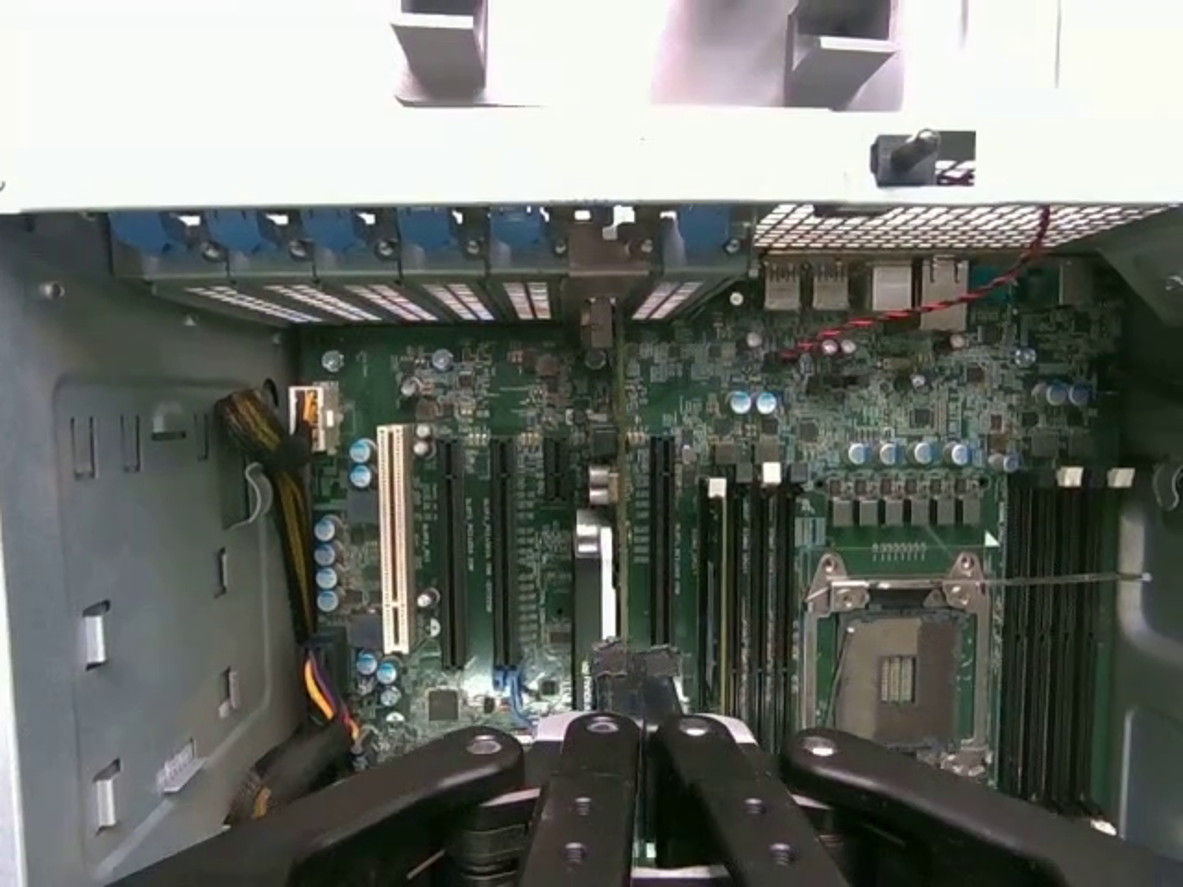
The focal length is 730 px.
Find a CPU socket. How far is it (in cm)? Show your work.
Pixel: (897, 677)
Opposite edges: (801, 661), (989, 665)
Size in the image = sqrt((989 - 801)^2 + (665 - 661)^2) = 188 px
Real size ≈ 7.8 cm
Depth = focal length * real size / size in the image = 730 * 7.8 / 188 = 30.3 cm
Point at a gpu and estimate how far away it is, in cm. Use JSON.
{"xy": [596, 542], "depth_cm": 21.8}
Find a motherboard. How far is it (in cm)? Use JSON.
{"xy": [888, 396], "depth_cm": 28.5}
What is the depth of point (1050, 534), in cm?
28.8
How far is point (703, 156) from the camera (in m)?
0.130
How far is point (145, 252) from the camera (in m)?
0.167
